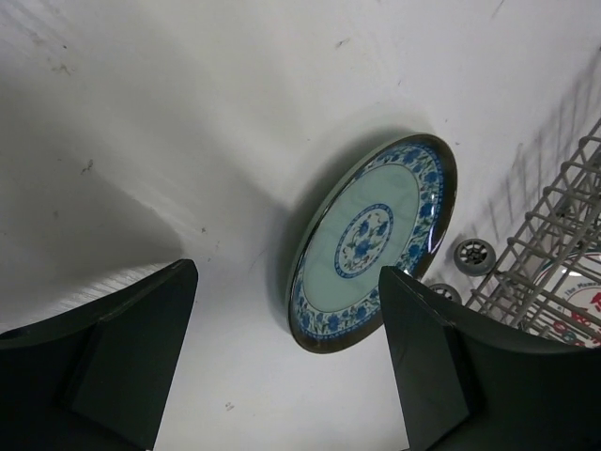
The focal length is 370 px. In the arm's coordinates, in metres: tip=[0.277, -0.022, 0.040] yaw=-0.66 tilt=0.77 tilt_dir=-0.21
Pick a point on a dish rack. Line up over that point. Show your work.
Dish rack: pixel (570, 246)
Where the gripper would land: (242, 237)
Gap right in the image ≈ 0.246 m
Gap up in the image ≈ -0.075 m
Image right, in the arm's axes = (cos(yaw), sin(yaw)) = (cos(-0.66), sin(-0.66)) = (0.790, -0.613)
Image up, in the arm's axes = (-sin(yaw), cos(yaw)) = (0.613, 0.790)
Move = gap right × image right + gap up × image up = 0.246 × (0.790, -0.613) + (-0.075) × (0.613, 0.790) = (0.148, -0.210) m
New position = tip + move = (0.277, -0.022) + (0.148, -0.210) = (0.425, -0.232) m
Distance to move = √(0.148² + (-0.210)²) = 0.257 m
Lined up before the move (within 0.02 m)? 0.257 ≥ 0.02, so no
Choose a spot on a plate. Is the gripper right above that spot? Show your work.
Plate: pixel (385, 216)
Where the gripper would land: (242, 237)
Gap right in the image ≈ 0.103 m
Gap up in the image ≈ -0.027 m (as if seen from straight overhead; perspective puts the point's pixel above the landing spot)
Image right, in the arm's axes = (cos(yaw), sin(yaw)) = (cos(-0.66), sin(-0.66)) = (0.790, -0.613)
Image up, in the arm's axes = (-sin(yaw), cos(yaw)) = (0.613, 0.790)
Move = gap right × image right + gap up × image up = 0.103 × (0.790, -0.613) + (-0.027) × (0.613, 0.790) = (0.065, -0.084) m
New position = tip + move = (0.277, -0.022) + (0.065, -0.084) = (0.342, -0.106) m
Distance to move = √(0.065² + (-0.084)²) = 0.106 m
Lined up (within 0.02 m)? 0.106 ≥ 0.02, so no
